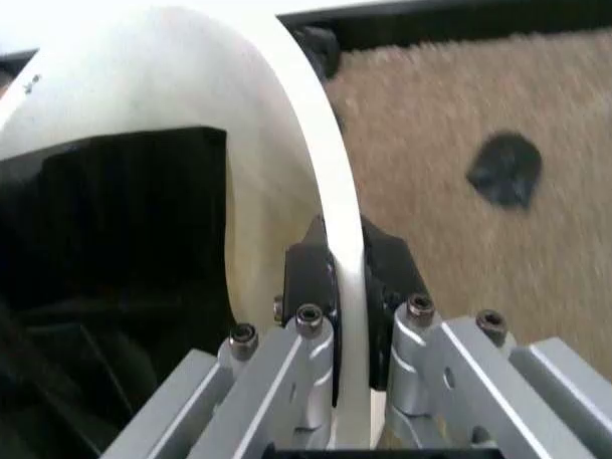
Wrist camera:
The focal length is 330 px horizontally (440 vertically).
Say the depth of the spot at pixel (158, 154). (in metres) about 0.205 m
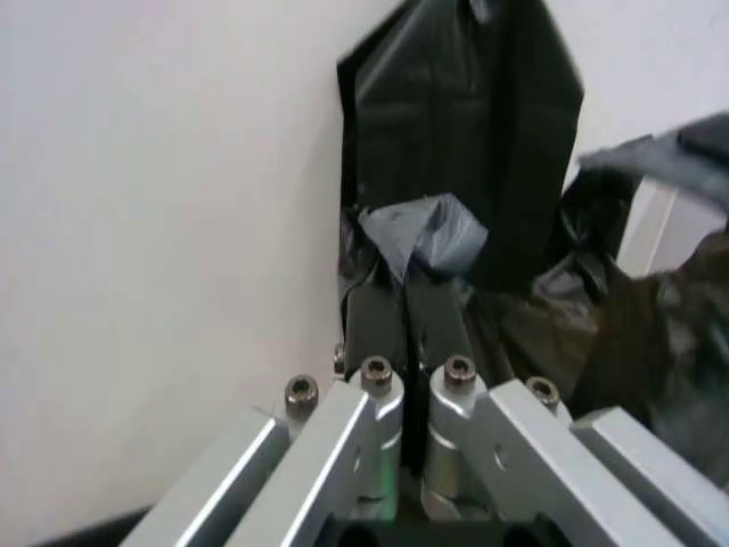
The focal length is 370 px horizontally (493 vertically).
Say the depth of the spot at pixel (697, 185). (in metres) about 0.199 m
